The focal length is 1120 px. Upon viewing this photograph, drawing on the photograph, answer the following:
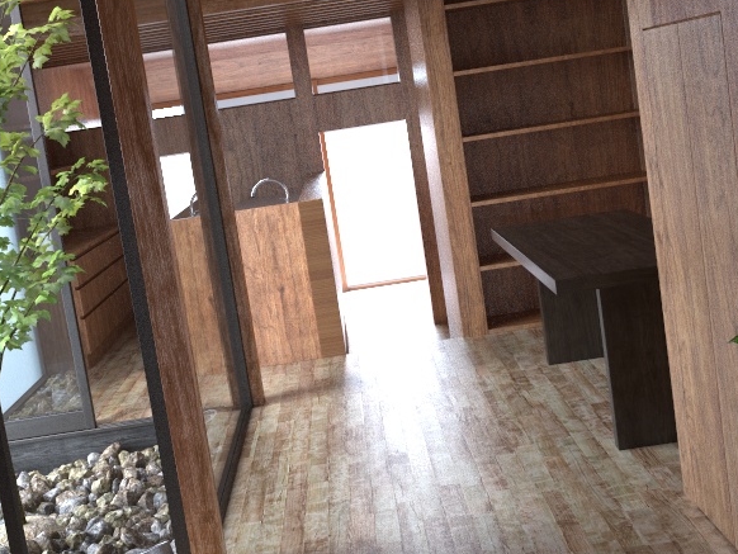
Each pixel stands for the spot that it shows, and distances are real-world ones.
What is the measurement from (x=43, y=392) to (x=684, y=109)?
12.4 ft

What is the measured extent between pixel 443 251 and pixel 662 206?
141 inches

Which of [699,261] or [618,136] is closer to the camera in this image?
[699,261]

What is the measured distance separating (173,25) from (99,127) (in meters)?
4.04

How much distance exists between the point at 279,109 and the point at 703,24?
617cm

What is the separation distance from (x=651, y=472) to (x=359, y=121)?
528cm

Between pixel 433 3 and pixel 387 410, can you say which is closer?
pixel 387 410

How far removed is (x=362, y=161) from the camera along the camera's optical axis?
36.6 feet

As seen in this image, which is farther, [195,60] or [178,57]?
[195,60]

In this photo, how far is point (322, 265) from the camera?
655 cm

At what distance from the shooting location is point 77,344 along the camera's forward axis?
18.8 feet

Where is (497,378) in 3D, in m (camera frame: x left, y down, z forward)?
(-0.64, 0.50, 5.64)

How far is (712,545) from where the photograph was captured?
3439 millimetres

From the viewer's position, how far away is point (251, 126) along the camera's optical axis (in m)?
8.87

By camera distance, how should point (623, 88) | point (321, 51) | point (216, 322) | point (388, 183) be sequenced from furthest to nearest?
point (388, 183) > point (321, 51) > point (623, 88) > point (216, 322)

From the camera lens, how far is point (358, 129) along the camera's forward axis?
1110cm

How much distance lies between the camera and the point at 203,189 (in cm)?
527

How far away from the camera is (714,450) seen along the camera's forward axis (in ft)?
11.3

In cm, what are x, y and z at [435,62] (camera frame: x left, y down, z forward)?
(-38, -122, 637)

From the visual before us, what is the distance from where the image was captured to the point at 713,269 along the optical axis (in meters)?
3.17

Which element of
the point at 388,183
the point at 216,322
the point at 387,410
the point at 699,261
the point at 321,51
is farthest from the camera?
the point at 388,183

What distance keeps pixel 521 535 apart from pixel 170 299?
1375 millimetres

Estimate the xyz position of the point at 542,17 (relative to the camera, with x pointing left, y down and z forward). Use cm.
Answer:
(-104, -156, 673)
